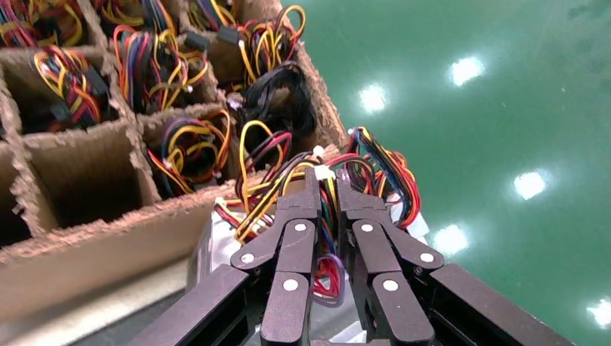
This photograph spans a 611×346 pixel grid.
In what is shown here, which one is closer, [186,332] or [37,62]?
[186,332]

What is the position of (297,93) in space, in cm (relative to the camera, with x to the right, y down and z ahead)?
(-0.9, -8.7, 40.3)

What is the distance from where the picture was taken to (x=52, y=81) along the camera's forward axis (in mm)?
297

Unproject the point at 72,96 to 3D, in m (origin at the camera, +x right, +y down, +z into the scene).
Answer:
(-0.197, -0.065, 0.305)

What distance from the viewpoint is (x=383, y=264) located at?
0.096 m

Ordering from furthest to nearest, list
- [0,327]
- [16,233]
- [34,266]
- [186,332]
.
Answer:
[16,233]
[0,327]
[34,266]
[186,332]

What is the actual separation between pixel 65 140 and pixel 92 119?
31 millimetres

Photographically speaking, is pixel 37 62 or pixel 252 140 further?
pixel 252 140

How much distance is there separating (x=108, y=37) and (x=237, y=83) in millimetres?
152

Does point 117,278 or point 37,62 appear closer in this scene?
point 37,62

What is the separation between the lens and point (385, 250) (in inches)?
4.02

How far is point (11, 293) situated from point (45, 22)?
0.265 metres

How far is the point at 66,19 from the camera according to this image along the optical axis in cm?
37.2

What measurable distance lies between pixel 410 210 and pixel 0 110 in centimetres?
38.3

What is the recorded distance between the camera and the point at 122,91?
0.344 meters

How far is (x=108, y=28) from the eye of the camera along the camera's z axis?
39.2 centimetres

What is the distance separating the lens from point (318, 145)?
16.49 inches

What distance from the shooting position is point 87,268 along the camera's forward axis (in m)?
0.321

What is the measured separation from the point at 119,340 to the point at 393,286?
39.1 centimetres

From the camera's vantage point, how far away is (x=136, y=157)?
1.089 feet

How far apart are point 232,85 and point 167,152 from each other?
0.550ft

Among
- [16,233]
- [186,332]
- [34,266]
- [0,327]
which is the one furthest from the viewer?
[16,233]

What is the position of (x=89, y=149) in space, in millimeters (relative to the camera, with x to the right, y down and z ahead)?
(-204, -22, 339)
